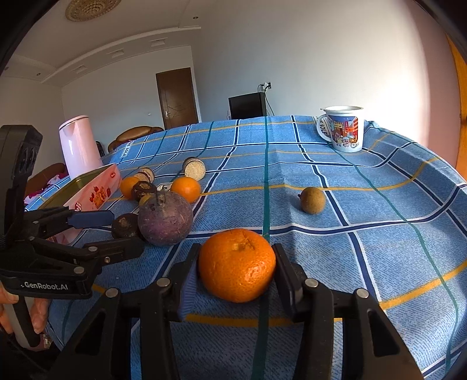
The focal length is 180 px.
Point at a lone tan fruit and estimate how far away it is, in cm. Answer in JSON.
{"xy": [313, 200], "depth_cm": 15.6}
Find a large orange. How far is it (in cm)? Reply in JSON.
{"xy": [237, 264], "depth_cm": 8.9}
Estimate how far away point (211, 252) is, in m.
0.10
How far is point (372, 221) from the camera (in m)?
0.14
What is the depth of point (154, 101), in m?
3.51
